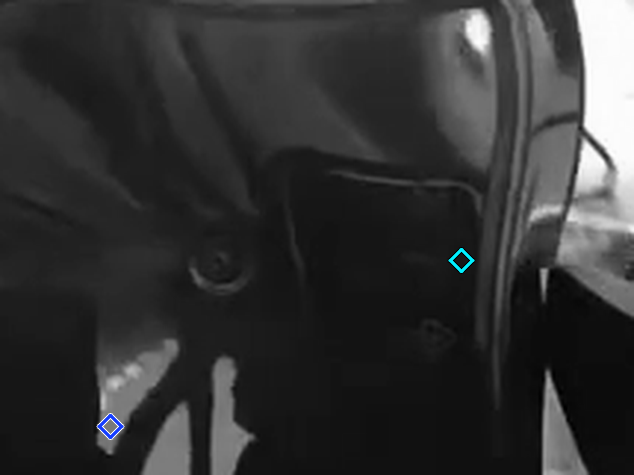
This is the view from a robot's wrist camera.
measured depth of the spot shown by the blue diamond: 97 mm
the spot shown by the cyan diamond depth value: 97 mm
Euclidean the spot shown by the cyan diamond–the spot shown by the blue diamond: 39 mm
